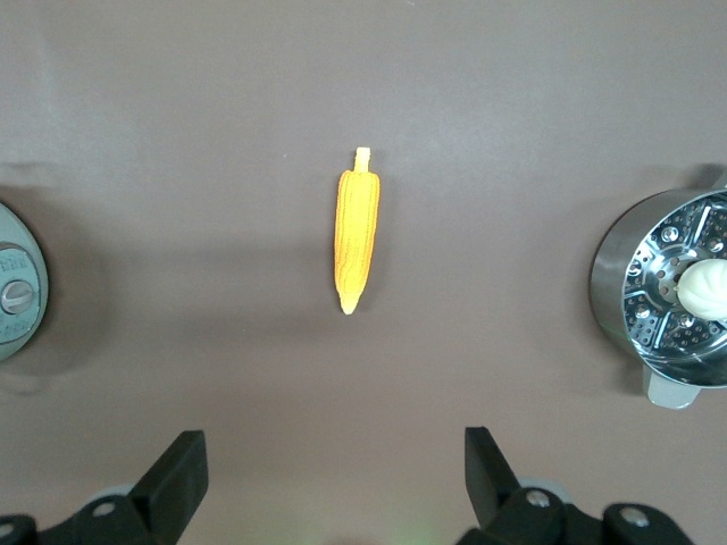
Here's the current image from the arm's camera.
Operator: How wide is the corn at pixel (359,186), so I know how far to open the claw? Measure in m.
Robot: approx. 0.047 m
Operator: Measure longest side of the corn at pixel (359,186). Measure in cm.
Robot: approx. 20.9 cm
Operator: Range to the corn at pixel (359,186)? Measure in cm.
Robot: approx. 52.5 cm
